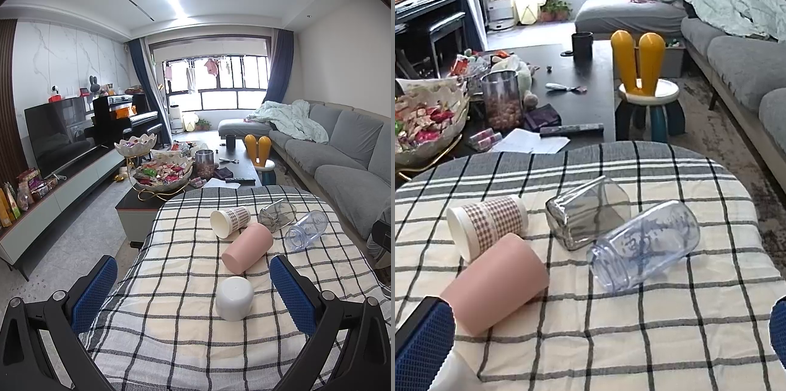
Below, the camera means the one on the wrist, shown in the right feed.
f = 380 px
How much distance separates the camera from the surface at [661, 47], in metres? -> Approximately 1.335 metres
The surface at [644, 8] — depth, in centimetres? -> Approximately 234.9 centimetres
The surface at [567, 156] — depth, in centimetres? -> Approximately 66.0 centimetres
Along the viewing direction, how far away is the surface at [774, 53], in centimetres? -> Approximately 139.4 centimetres
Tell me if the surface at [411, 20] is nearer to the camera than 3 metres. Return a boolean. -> True
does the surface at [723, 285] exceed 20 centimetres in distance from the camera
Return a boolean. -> True
